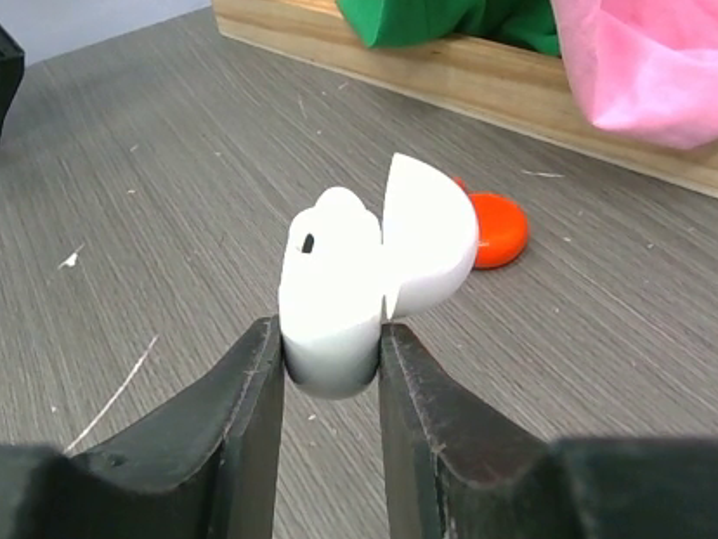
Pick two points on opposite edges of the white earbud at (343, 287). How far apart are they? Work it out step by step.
Real span: about 4.8 cm
Opposite edges: (285, 351), (446, 177)
Span in pixels = sqrt((446 - 285)^2 + (351 - 177)^2) = 237 px
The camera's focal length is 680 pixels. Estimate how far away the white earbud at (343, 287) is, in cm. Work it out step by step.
Depth = focal length * real span / span in pixels = 680 * 4.8 / 237 = 13.8 cm
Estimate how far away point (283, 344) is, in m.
0.135
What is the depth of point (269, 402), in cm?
11.6
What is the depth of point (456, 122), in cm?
47.2
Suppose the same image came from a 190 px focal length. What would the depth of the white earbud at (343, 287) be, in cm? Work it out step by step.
Depth = focal length * real span / span in pixels = 190 * 4.8 / 237 = 3.8 cm
